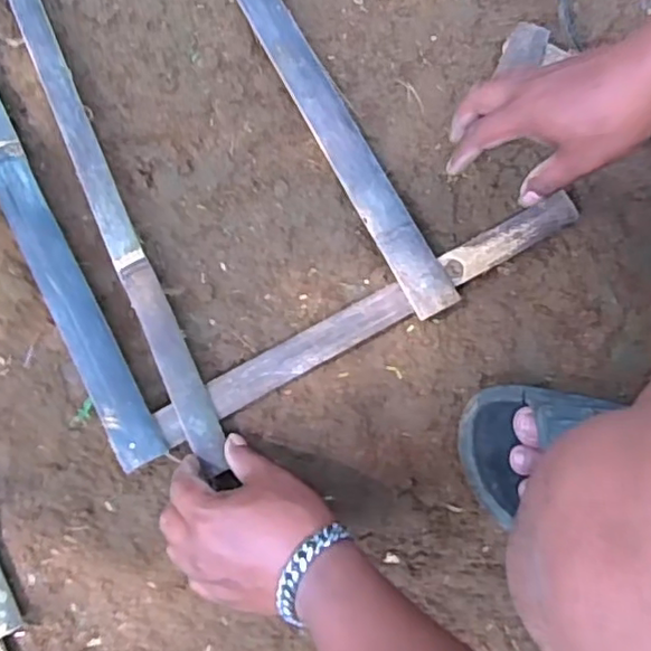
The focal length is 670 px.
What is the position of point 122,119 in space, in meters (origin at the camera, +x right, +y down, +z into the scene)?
(-0.179, -0.182, 0.564)

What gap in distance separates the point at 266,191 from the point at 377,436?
0.738 feet

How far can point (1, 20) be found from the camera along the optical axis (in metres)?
0.559

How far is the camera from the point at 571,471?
0.713 ft

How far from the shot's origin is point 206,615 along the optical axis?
0.540 m

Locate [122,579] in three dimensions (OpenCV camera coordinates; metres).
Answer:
(-0.158, 0.194, 0.537)

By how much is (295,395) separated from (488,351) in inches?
6.50

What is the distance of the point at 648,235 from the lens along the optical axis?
592mm

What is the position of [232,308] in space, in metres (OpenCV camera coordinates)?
(-0.078, -0.016, 0.557)

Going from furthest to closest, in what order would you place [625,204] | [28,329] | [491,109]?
[625,204] → [28,329] → [491,109]

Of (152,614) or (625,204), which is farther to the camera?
(625,204)

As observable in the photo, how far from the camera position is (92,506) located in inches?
21.27

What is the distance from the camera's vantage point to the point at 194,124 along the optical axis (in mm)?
565

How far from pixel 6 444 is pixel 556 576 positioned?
1.511ft

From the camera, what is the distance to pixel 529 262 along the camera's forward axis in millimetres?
583

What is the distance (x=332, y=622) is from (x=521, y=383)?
0.870 feet

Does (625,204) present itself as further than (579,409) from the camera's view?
Yes

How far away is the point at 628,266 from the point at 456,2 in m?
0.283

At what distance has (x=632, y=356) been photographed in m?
0.575

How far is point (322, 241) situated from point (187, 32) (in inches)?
8.86

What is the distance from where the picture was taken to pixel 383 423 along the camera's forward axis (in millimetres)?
560

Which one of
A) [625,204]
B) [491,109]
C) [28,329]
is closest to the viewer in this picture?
[491,109]

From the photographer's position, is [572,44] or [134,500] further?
[572,44]
